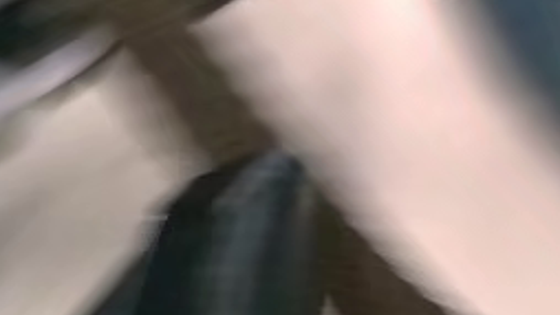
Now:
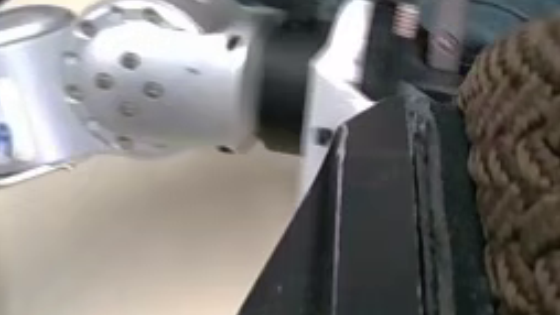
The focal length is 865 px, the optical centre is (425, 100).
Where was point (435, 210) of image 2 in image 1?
moved
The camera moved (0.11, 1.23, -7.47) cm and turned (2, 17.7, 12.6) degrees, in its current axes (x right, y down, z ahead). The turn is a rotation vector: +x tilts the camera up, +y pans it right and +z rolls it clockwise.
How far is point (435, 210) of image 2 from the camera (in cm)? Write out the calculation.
In image 1: it moved, so can't triangulate
Depth ~ 7.0 cm
